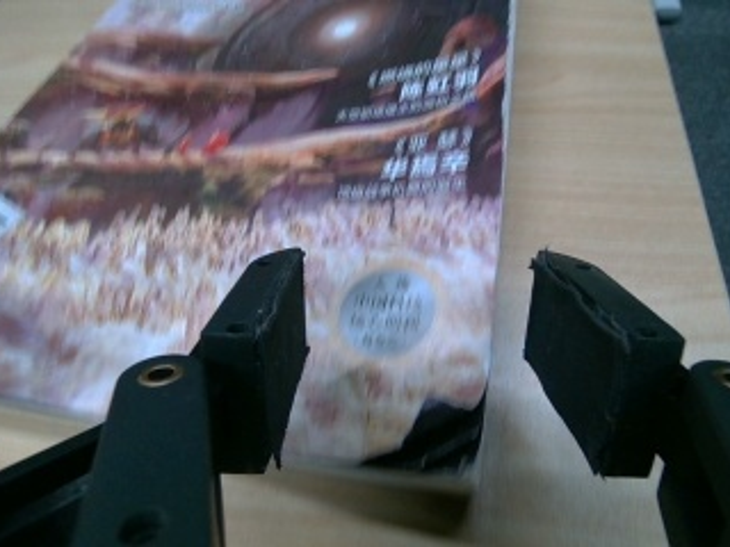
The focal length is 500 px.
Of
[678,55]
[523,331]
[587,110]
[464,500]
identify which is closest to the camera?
[464,500]

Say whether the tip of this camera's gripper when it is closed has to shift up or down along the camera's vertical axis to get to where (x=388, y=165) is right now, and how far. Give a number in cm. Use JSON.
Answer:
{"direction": "up", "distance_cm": 3.8}

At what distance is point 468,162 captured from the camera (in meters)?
0.135

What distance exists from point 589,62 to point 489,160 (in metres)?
0.091

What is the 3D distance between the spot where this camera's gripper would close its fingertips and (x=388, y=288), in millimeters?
11

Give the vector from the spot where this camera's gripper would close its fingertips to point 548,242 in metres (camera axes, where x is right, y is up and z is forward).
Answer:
(0.042, 0.016, 0.032)

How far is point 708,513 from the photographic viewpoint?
5.9 cm

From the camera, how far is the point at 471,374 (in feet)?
0.335

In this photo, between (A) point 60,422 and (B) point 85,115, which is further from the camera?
(B) point 85,115

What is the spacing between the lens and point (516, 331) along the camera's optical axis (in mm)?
131

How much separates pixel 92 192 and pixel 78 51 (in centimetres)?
9.4

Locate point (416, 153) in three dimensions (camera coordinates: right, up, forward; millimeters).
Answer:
(15, 35, 145)

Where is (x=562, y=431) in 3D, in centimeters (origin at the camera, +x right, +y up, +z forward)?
(4.6, -3.7, 11.5)

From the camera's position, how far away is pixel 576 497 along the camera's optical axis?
0.352ft

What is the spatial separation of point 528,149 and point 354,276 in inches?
3.21

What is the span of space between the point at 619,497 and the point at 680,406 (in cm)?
5.2

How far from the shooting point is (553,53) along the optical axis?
192mm

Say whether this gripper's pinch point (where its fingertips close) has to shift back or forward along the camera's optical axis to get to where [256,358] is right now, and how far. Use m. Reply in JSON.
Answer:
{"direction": "back", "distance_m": 0.043}

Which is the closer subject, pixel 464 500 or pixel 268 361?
pixel 268 361

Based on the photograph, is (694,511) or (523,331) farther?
(523,331)

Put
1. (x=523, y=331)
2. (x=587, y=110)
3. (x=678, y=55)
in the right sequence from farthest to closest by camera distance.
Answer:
(x=678, y=55) → (x=587, y=110) → (x=523, y=331)

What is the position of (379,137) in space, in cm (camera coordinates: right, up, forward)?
(0.5, 4.2, 15.4)

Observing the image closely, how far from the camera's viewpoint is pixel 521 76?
0.611 feet

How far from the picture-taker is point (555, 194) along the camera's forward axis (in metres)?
0.154

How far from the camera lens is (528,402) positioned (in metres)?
0.120

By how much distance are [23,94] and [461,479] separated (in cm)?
23.2

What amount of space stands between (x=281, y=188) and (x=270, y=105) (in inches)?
1.66
